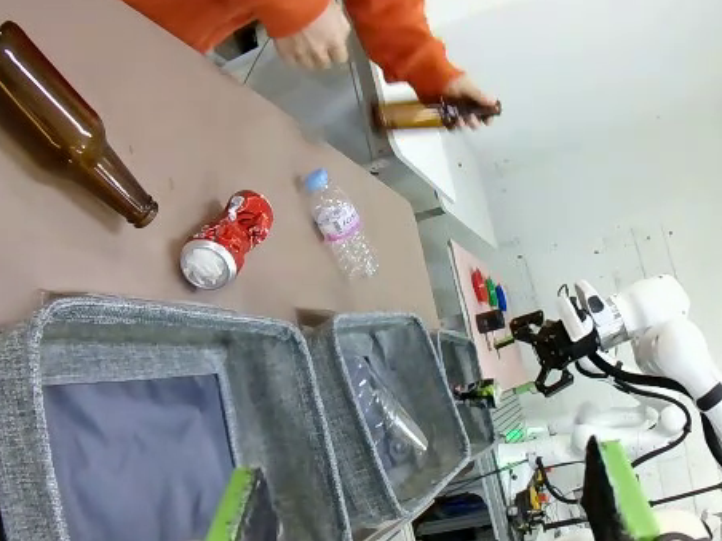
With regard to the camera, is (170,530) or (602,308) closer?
(170,530)

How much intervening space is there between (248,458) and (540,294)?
3165mm

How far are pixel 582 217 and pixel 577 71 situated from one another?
1147 millimetres

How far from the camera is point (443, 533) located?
6.781 ft

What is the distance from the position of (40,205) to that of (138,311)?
124mm

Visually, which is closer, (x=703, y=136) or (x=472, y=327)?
(x=472, y=327)

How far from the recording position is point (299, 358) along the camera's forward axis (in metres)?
0.507

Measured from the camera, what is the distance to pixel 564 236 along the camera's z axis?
3.388 m

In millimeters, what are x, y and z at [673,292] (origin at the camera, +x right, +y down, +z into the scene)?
(526, 31, 882)

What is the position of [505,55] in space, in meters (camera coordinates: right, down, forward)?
(0.589, -0.911, 2.268)

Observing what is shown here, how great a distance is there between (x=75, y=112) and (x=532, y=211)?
3379 mm

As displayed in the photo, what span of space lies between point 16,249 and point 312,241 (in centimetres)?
47.0

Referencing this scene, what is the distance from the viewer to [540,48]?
7.344 ft

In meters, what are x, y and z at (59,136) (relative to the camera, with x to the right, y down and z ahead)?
(-0.211, -0.096, 0.362)

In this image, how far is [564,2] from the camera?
6.315ft

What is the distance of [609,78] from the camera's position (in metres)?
2.513

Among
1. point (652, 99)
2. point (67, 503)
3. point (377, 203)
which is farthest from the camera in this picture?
point (652, 99)

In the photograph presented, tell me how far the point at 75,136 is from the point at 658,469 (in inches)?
133.72

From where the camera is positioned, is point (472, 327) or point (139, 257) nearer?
point (139, 257)

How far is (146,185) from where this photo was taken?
496 millimetres

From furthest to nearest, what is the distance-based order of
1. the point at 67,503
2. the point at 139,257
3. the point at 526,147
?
the point at 526,147, the point at 139,257, the point at 67,503

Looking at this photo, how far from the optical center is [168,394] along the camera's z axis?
1.451 feet

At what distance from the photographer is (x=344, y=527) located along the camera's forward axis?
0.473 metres
